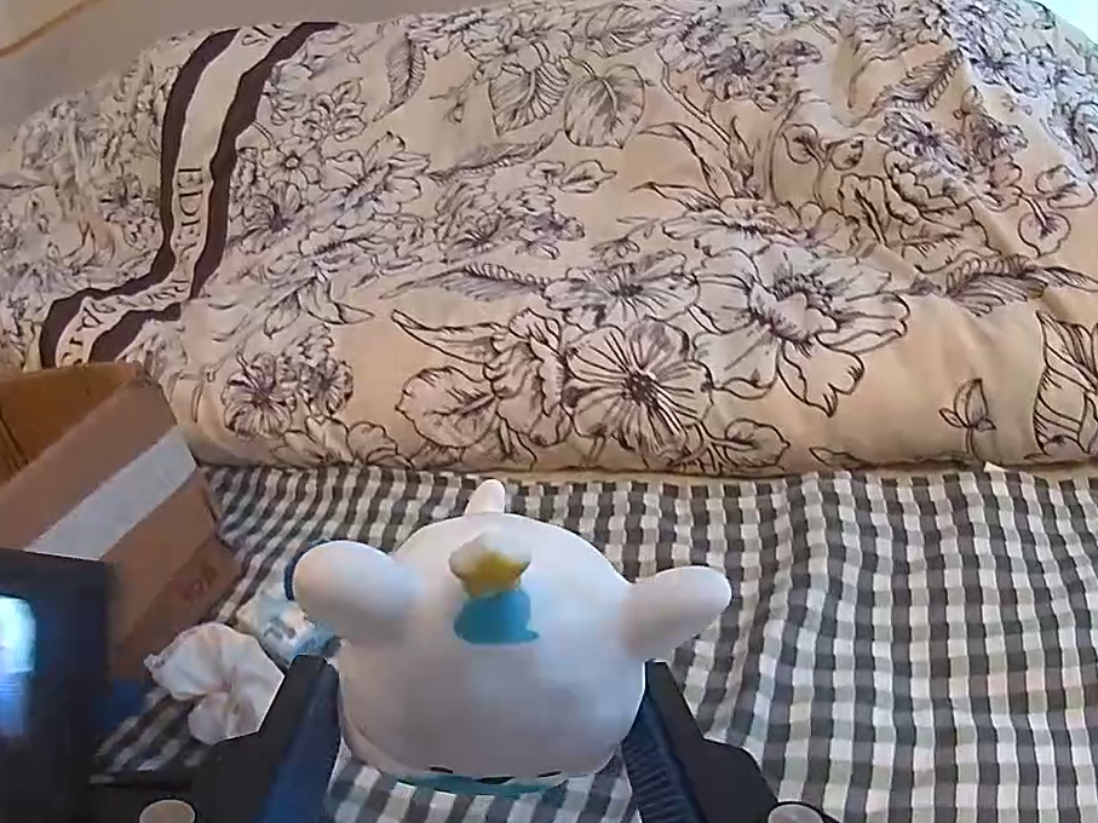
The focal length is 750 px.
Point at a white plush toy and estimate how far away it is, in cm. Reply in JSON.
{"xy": [501, 652], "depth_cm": 8.7}
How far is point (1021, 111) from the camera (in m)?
0.388
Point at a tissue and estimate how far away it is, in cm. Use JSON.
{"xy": [216, 675], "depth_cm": 35.6}
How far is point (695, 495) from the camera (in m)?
0.414
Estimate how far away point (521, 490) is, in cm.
46.2
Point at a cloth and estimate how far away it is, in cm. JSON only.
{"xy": [966, 701], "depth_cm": 26.8}
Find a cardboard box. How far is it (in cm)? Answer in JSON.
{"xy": [22, 518], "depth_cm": 30.8}
